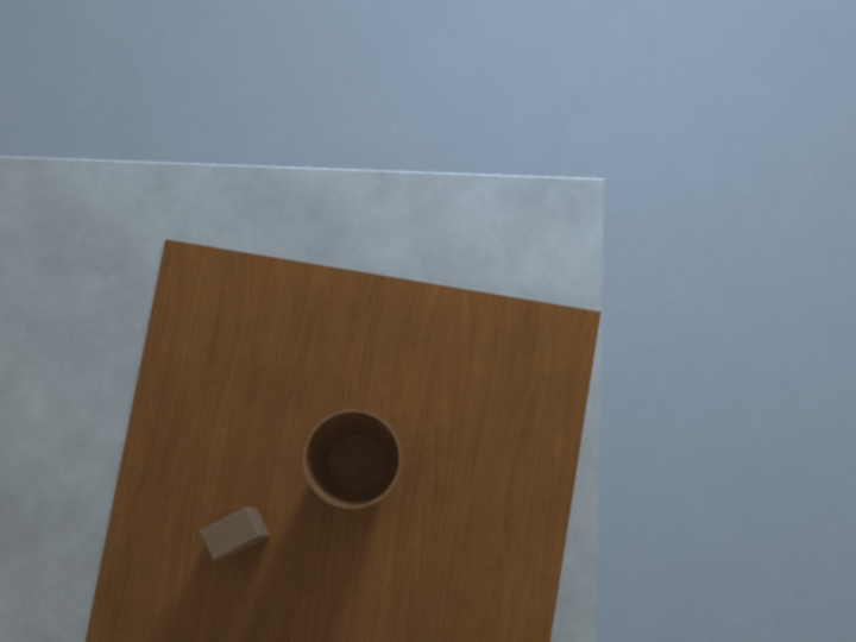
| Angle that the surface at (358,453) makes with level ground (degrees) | 0 |
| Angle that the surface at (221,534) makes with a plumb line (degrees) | 90 |
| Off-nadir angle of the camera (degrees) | 8 |
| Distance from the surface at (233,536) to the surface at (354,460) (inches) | 4 |
